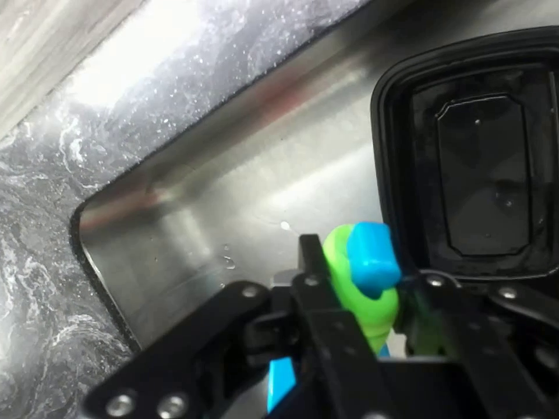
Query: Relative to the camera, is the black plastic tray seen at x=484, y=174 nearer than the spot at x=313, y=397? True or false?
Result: false
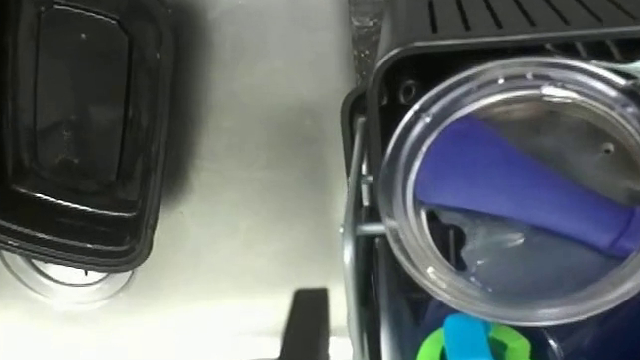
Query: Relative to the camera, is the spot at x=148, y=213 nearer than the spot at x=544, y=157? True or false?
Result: false
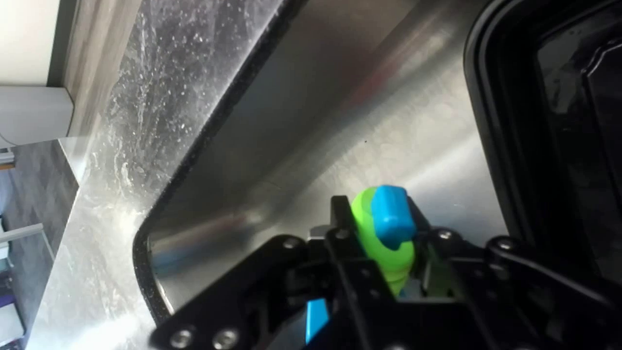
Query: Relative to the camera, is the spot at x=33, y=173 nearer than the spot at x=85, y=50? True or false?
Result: false
